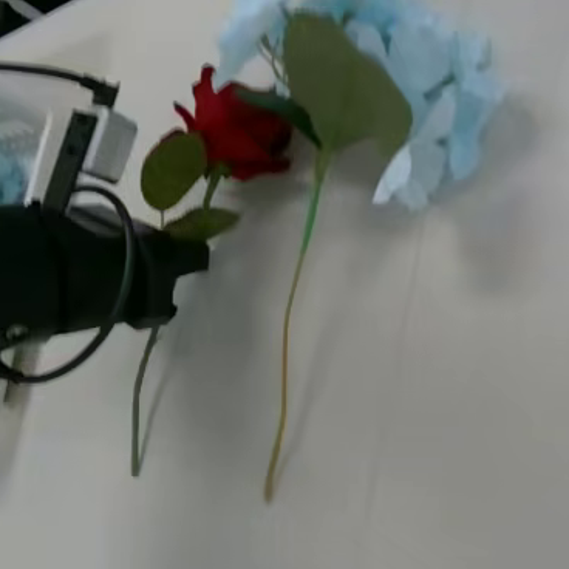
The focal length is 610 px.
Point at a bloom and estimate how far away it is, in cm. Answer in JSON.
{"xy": [245, 139], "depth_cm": 38.7}
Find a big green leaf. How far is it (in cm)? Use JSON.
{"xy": [178, 164], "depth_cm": 40.0}
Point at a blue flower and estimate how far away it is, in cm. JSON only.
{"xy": [260, 10], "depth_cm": 30.6}
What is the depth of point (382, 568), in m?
0.32
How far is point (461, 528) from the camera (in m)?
0.30
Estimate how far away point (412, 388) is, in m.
0.33
